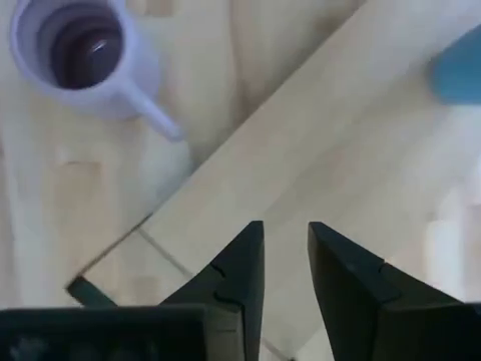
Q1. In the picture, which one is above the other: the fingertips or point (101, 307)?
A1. the fingertips

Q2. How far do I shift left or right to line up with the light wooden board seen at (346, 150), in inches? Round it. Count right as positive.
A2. +3

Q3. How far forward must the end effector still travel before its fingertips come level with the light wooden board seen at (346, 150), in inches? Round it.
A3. 8

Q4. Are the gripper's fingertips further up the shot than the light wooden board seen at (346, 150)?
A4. no

